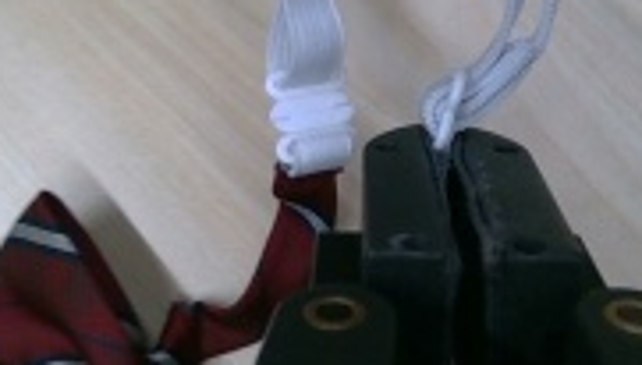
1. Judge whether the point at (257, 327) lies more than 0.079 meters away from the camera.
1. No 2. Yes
2
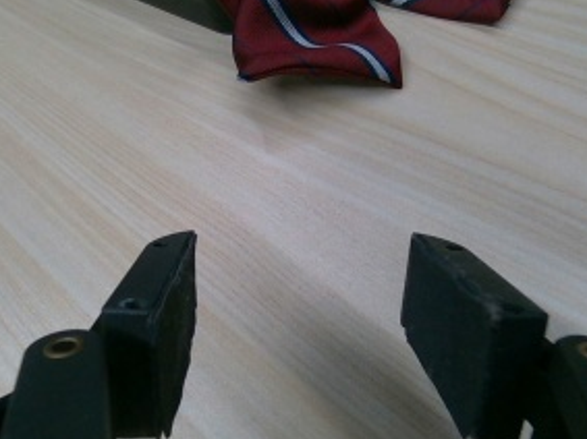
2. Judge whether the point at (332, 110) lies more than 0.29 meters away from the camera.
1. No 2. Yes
1
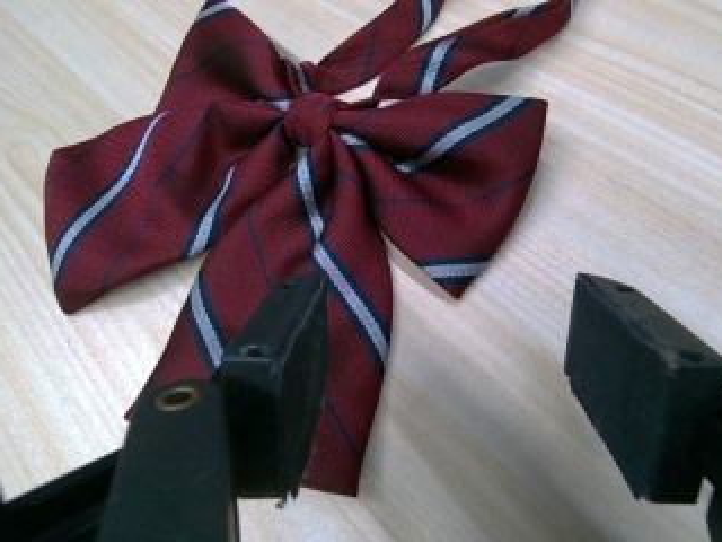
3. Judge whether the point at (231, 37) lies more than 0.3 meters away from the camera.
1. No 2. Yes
1
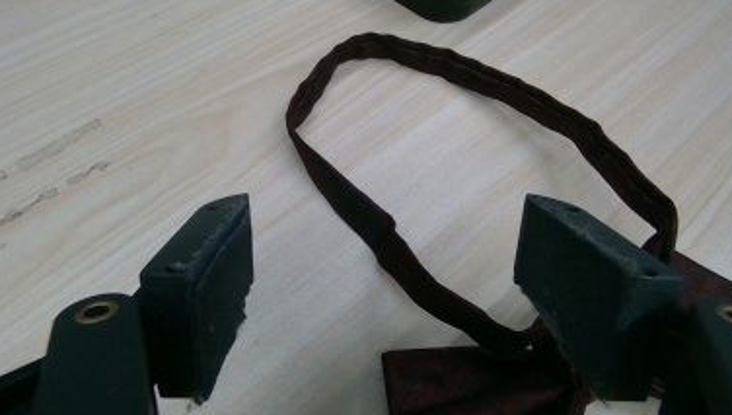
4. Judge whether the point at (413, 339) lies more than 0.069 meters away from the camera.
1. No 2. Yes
2
